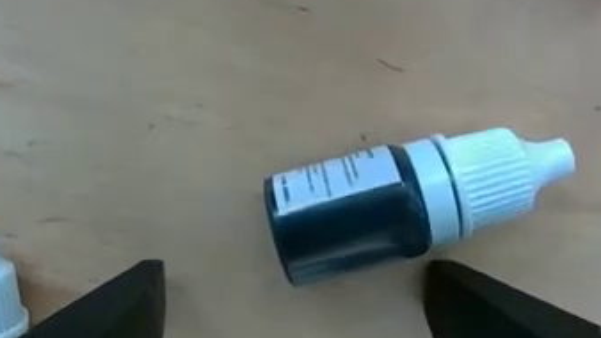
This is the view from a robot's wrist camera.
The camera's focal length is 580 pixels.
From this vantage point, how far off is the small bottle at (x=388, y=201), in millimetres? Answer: 87 mm
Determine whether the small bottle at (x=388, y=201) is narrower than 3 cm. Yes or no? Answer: yes
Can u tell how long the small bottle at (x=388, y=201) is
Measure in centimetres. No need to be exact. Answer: 5 cm
